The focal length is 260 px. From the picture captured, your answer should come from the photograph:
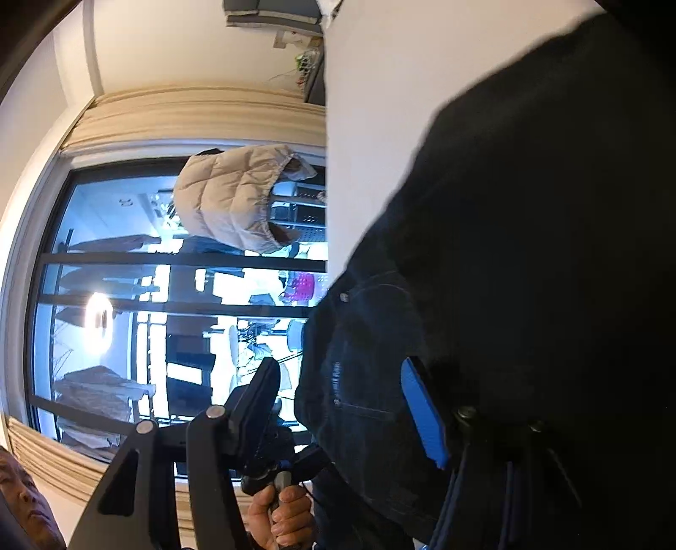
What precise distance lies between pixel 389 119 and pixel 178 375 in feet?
8.492

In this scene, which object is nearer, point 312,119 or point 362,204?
point 362,204

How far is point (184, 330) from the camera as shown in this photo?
2.182 m

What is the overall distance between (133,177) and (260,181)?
43.34 inches

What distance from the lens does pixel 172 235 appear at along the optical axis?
2304 mm

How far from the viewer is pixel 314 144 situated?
1.357 meters

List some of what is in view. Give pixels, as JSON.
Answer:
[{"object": "black cloth", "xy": [527, 253]}]

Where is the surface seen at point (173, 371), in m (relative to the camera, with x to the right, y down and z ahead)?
(-1.566, 0.735, 2.037)

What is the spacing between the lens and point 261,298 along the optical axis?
260.9cm

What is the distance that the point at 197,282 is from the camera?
2.275 m

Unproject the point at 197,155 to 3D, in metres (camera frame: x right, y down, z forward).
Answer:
(-0.650, -0.630, 0.948)

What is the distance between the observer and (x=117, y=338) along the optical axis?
2.020m

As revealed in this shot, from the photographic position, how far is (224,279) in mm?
2525

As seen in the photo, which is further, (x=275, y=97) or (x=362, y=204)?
(x=275, y=97)

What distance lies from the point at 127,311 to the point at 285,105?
152.6cm

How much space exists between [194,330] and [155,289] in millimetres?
573

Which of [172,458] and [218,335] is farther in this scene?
[218,335]

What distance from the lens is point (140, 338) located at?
2139mm
